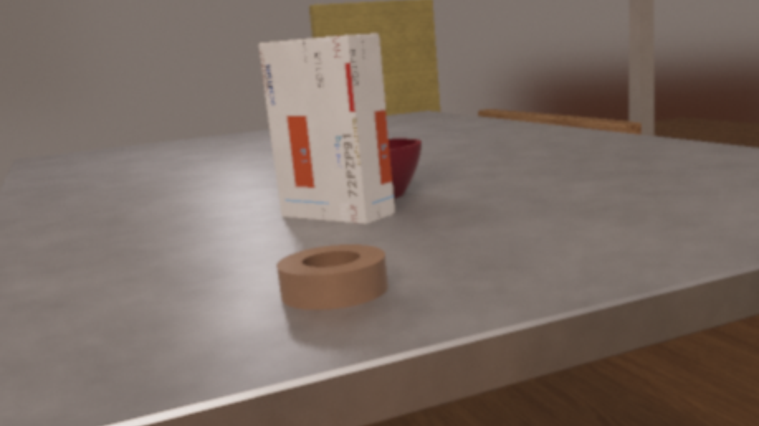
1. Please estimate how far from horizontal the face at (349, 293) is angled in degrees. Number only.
90
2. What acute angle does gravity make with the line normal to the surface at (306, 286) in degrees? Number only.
90
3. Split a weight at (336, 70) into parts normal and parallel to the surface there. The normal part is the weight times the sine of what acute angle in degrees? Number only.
0
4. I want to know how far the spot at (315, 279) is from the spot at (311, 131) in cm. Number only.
22.3
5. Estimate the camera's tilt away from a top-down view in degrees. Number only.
78
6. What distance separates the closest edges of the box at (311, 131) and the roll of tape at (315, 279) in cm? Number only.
13.0
